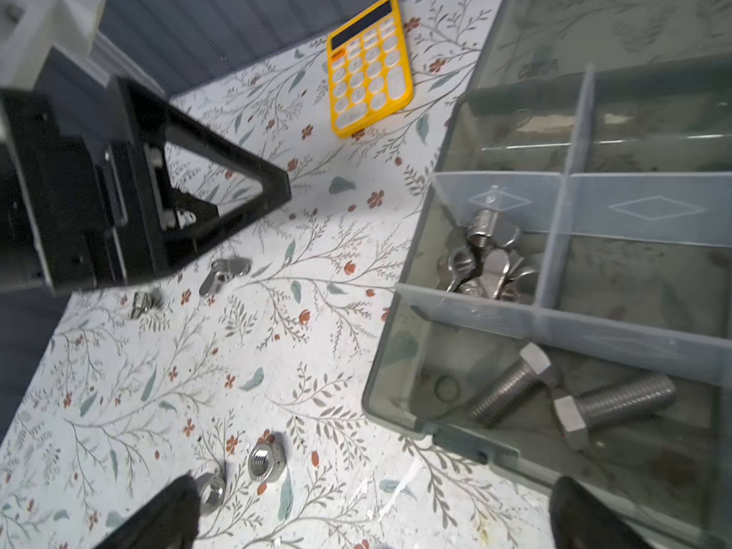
If the silver nut at pixel (492,230) were stacked directly on top of the yellow calculator, which way would the silver nut at pixel (492,230) have to shift sideways in the image: right or left? -> left
To move the silver nut at pixel (492,230) closer to the middle of the picture, which way would it have to go, left or right? -> left
Suppose the bolt at pixel (531,374) is slid to the right in the camera's view while the gripper stays still. Relative to the gripper, is the bolt at pixel (531,374) moving away from it or toward it? -> away from it
If the camera were centred on the yellow calculator and should pan to centre the bolt at pixel (531,374), which pan direction would be an error, right or left? -> left
After a quarter turn clockwise of the image, which of the bolt at pixel (531,374) or the silver nut at pixel (492,230) lies closer to the right edge? -> the silver nut
